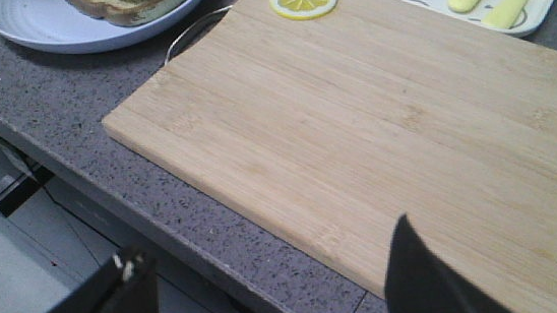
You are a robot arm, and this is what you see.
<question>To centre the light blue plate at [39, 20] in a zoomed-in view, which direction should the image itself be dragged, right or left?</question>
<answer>right</answer>
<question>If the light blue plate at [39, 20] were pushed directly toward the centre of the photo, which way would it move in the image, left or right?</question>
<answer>right</answer>
